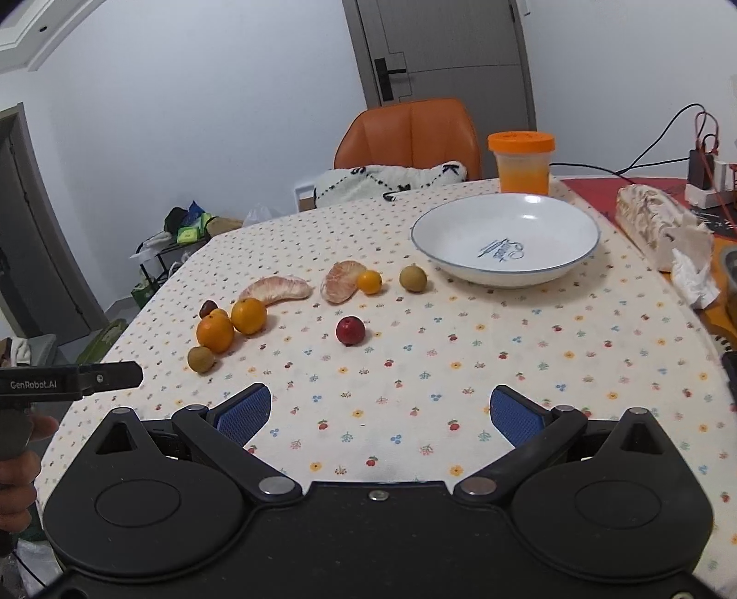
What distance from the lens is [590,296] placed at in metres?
0.271

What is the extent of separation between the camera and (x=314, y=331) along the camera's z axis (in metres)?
0.317

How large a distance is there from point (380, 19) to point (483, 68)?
0.570 meters

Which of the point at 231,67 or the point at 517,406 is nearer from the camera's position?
the point at 517,406

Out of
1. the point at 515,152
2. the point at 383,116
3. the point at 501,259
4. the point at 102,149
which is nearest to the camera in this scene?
the point at 501,259

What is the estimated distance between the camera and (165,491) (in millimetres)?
47

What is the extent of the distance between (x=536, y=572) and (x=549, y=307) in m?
0.272

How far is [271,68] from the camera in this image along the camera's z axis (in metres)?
1.400

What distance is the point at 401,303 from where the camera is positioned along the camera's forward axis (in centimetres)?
32.4

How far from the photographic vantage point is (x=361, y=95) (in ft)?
4.907

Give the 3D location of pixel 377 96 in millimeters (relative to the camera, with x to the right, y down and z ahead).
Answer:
(-9, -1030, 1487)

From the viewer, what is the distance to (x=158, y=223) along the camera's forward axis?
1875 millimetres

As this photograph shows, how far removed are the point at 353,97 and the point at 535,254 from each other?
155.4 cm

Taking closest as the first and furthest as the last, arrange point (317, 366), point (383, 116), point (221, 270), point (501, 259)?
1. point (317, 366)
2. point (501, 259)
3. point (221, 270)
4. point (383, 116)

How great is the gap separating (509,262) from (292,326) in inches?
8.98

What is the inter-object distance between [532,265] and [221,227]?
176.8cm

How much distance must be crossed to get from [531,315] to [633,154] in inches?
39.47

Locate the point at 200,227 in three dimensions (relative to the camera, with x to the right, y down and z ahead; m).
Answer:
(-1.006, -0.433, 1.727)

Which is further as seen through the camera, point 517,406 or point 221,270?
point 221,270

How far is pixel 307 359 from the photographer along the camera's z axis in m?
0.285

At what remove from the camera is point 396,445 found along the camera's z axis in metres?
0.201

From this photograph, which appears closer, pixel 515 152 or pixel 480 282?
pixel 480 282

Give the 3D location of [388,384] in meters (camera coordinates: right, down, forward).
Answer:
(0.007, 0.058, 0.245)
